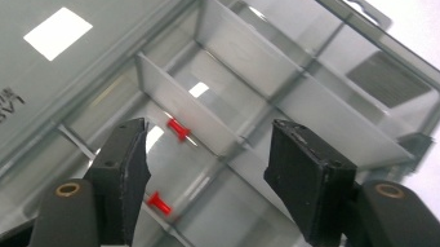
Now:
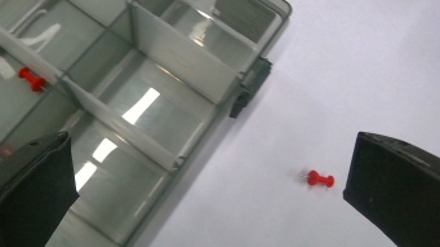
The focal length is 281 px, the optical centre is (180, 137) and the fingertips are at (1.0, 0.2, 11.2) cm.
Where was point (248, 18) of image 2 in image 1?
[392, 86]
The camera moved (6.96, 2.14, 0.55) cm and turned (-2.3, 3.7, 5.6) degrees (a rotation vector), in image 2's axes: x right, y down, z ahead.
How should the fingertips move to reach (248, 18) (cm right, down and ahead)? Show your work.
Match in image 1: (392, 86)
Lens distortion: small
With the camera's turn undone = (392, 86) rotated by (2.3, -3.7, -5.6) degrees = (360, 58)
Parallax in x = 360 - 248 = 112 px
Pixels from centre = 360 - 180 = 180 px
Depth = (focal length * move right - pixels from centre * move ahead) / parallax = (281 * 6.96 - 180 * 0.55) / 112 = (1955.76 - 99) / 112 = 1856.76 / 112 = 16.6 cm
Right of the camera = (x - centre x) * depth / focal length = (248 - 180) * 16.6 / 281 = 4.0 cm
Down from the camera = (y - centre y) * depth / focal length = (18 - 137) * 16.6 / 281 = -7.0 cm
Offset = (right, down, depth) - fingertips = (4.0, -7.0, 16.6) - (1.0, 0.2, 11.2) = (3.0, -7.2, 5.4) cm
Is that point where the fingertips would close? no
